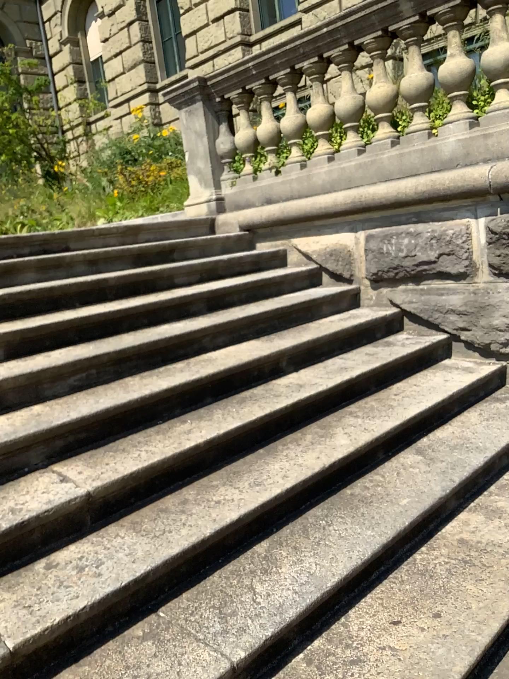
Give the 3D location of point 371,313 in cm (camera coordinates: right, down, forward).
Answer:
(67, -11, 325)

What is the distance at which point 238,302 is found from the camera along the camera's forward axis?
347 centimetres

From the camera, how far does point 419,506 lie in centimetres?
205

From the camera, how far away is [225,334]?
123 inches

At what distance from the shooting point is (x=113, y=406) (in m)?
2.27

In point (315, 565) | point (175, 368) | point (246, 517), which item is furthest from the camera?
point (175, 368)

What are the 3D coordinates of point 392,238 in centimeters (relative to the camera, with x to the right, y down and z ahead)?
(83, -56, 339)

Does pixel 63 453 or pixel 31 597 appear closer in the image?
pixel 31 597

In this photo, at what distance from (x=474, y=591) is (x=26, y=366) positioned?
1884 millimetres

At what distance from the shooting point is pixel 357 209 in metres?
3.57

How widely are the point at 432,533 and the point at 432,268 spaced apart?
1.71m

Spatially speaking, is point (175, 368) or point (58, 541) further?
point (175, 368)

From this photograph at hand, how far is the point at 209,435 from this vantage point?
215cm

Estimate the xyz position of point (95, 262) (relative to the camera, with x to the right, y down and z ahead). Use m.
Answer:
(-0.98, -0.43, 3.52)

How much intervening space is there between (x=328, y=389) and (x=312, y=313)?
89cm

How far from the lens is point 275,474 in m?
2.07

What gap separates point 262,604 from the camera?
1.59m

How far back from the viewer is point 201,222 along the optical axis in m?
4.19

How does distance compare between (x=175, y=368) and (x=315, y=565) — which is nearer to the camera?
(x=315, y=565)

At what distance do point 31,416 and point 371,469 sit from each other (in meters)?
1.33

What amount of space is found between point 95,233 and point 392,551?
280cm

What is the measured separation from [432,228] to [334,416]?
1.32m

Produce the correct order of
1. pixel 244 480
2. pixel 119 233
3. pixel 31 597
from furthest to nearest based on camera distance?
pixel 119 233, pixel 244 480, pixel 31 597
